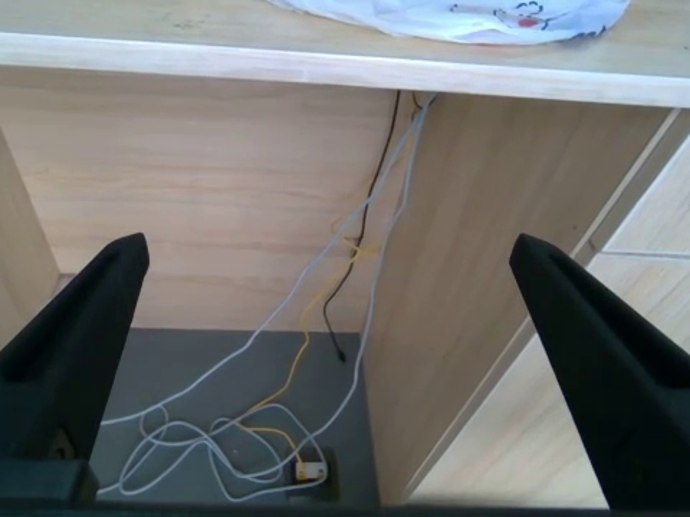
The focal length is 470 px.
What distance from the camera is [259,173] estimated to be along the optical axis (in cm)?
86.6

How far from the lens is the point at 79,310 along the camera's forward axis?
94mm

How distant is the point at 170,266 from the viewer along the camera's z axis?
1.011 metres

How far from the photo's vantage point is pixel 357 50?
11.38 inches

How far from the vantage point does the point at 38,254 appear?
2.891 ft

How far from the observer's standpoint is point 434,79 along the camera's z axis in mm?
304

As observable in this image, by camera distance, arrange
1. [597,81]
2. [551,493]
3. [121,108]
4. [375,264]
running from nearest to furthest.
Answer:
[597,81]
[121,108]
[551,493]
[375,264]

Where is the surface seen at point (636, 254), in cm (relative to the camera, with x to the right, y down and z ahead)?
(25.7, -0.3, 44.5)

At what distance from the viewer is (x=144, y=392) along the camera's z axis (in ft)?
3.398

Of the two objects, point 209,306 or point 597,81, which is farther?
point 209,306

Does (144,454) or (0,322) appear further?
(144,454)

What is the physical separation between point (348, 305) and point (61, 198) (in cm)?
66.5

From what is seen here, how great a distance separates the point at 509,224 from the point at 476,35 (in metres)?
0.266

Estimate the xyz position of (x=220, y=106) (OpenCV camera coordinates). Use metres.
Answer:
(-0.207, -0.249, 0.767)

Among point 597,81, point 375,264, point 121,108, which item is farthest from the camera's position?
point 375,264

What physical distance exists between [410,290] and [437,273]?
123 millimetres

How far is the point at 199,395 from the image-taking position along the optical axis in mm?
1055

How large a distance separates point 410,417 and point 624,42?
25.73 inches

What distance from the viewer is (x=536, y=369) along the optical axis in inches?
21.79

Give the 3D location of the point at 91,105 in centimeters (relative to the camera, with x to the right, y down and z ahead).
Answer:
(-41.5, -25.0, 73.5)

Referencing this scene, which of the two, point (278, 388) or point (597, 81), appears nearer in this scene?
point (597, 81)

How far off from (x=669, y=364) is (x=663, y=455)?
0.063ft

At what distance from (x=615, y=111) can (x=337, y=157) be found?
520 mm
